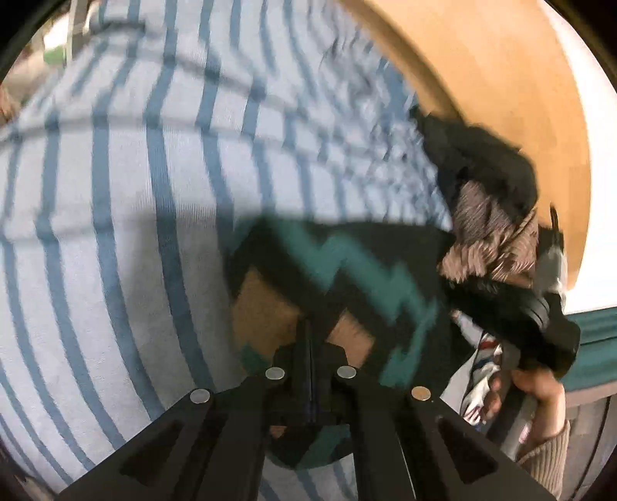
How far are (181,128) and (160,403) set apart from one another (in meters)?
0.206

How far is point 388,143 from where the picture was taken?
289 millimetres

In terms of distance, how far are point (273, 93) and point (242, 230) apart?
0.468 ft

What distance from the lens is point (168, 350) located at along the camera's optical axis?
0.135m

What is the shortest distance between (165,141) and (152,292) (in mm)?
110

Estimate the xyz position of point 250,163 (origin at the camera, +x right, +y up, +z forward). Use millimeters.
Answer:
(-46, 83, 181)

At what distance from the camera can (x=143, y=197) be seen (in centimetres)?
12.9

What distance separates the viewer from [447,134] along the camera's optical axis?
360 mm

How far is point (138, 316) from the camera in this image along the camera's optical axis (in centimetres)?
12.4

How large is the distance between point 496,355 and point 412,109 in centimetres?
68.0

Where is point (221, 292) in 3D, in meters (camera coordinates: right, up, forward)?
(-0.061, -0.021, 0.163)

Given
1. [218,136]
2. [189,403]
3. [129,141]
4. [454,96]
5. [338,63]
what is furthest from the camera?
[454,96]

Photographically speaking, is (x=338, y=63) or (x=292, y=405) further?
(x=338, y=63)

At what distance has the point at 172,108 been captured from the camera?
0.135 m

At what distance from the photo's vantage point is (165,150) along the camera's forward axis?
0.450 feet

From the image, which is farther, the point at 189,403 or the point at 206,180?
the point at 206,180

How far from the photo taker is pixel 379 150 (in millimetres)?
281

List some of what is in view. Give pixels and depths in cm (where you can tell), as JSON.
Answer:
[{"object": "blue-striped bedspread", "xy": [115, 231], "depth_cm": 11.7}, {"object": "black knit sweater", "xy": [347, 269]}]
